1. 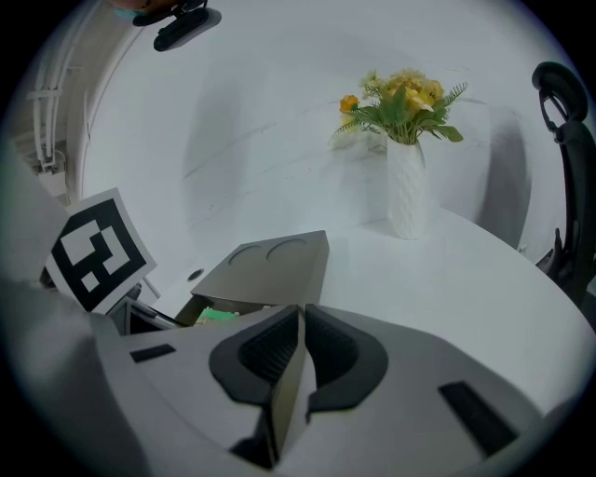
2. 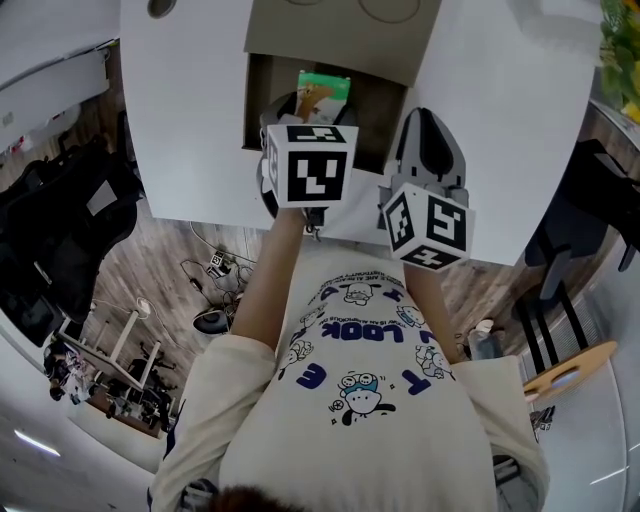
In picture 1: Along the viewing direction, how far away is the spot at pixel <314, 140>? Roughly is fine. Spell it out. twenty-eight centimetres
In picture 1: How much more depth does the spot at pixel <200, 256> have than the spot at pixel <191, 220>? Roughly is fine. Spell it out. seven centimetres
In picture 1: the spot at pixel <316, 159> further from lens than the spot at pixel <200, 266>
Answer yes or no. no
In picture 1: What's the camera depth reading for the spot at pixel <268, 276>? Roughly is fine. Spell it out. twenty centimetres
